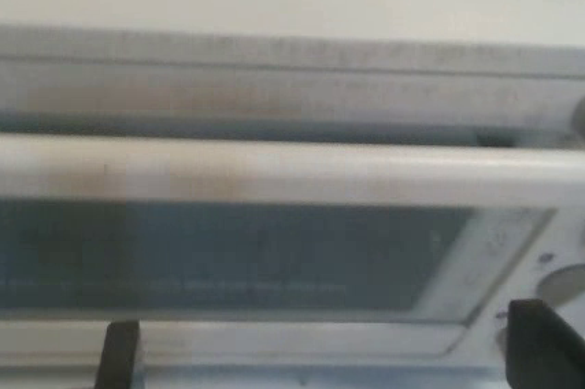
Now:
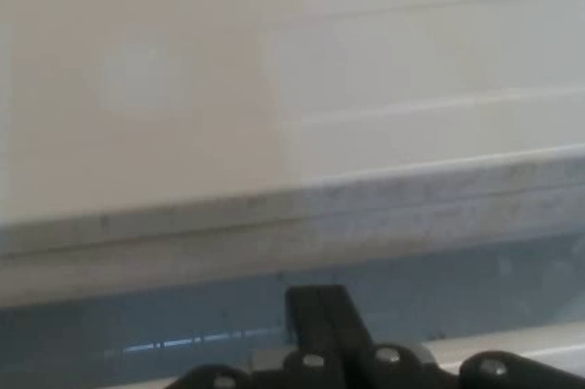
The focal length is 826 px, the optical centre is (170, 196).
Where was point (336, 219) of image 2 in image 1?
[279, 72]
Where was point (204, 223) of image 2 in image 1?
[189, 56]
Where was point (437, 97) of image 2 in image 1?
[356, 0]
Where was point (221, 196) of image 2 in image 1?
[202, 34]
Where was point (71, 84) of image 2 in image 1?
out of view
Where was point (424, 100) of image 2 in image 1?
[346, 1]
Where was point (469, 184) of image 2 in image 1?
[370, 57]
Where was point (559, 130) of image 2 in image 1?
[434, 28]
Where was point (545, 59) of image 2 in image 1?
out of view
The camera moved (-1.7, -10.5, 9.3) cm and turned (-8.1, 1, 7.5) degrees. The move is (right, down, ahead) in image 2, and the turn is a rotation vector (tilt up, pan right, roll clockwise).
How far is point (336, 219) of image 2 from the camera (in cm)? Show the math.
In image 1: (279, 72)
Lens distortion: small
Corrected for the turn = (279, 72) rotated by (8.1, -1, -7.5) degrees = (242, -63)
Parallax in y = -63 - 219 = -282 px
Pixels from centre = -63 - 196 = -259 px
Depth = (focal length * move down - pixels from centre * move ahead) / parallax = (826 * (-10.5) - (-259) * 9.3) / (-282) = (-8673 - (-2408.7)) / (-282) = -6264.3 / (-282) = 22.2 cm
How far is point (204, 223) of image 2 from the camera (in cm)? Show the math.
In image 1: (189, 56)
Lens distortion: small
Corrected for the turn = (189, 56) rotated by (8.1, -1, -7.5) degrees = (148, -68)
Parallax in y = -68 - 223 = -291 px
Pixels from centre = -68 - 196 = -264 px
Depth = (focal length * move down - pixels from centre * move ahead) / parallax = (826 * (-10.5) - (-264) * 9.3) / (-291) = (-8673 - (-2455.2)) / (-291) = -6217.8 / (-291) = 21.4 cm
